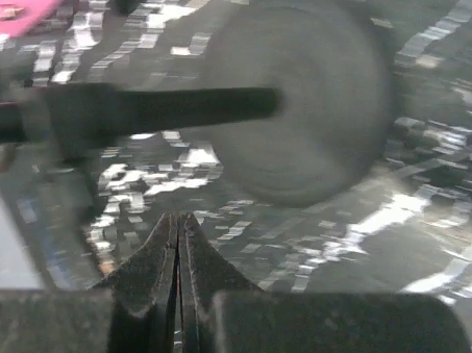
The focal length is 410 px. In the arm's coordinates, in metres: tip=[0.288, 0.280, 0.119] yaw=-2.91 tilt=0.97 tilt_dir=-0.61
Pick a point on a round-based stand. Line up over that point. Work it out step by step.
Round-based stand: at (301, 41)
Where the gripper would land: (307, 178)
Error right in the image: about -0.008 m
Error up in the image: about 0.072 m
Image right, in the arm's axes = (cos(yaw), sin(yaw)) = (cos(-2.91), sin(-2.91)) = (-0.973, -0.230)
Image up, in the arm's axes = (-sin(yaw), cos(yaw)) = (0.230, -0.973)
Move = error right * image right + error up * image up = -0.008 * (-0.973, -0.230) + 0.072 * (0.230, -0.973) = (0.024, -0.068) m
New position = tip + move = (0.288, 0.280) + (0.024, -0.068) = (0.312, 0.212) m
Distance to move = sqrt(0.024^2 + (-0.068)^2) = 0.072 m
Lined up before the move (within 0.02 m)? 0.072 >= 0.02, so no
